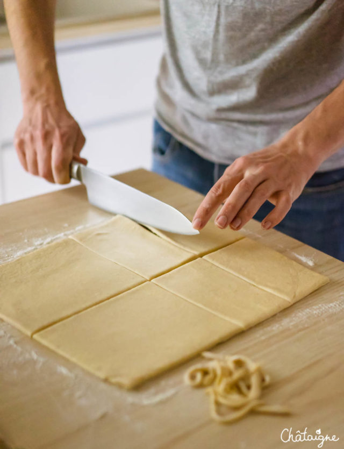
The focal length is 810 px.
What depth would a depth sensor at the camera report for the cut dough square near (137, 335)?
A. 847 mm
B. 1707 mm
A
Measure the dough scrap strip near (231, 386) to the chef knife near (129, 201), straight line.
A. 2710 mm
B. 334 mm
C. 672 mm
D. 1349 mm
B
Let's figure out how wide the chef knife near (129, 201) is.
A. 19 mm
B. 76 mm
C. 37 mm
C
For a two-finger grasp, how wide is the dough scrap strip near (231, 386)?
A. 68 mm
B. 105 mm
A
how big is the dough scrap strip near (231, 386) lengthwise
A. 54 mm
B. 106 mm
B
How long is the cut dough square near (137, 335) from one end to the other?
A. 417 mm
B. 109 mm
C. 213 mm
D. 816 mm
C
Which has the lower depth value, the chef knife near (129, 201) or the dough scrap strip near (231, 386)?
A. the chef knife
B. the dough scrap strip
B
